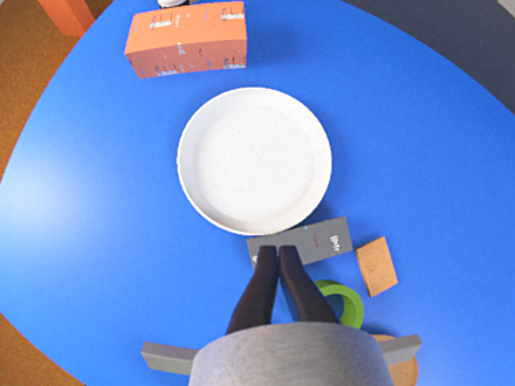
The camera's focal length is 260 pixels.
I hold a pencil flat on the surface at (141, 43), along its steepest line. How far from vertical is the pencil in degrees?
89
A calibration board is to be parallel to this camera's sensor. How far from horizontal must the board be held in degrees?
10
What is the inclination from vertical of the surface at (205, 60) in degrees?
0
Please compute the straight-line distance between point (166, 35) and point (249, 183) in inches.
11.2
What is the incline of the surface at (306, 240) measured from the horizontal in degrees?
0
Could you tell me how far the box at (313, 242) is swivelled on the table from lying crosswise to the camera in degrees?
12
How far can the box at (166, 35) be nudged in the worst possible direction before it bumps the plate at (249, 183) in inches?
2.5
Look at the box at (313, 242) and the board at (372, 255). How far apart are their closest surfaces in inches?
0.7
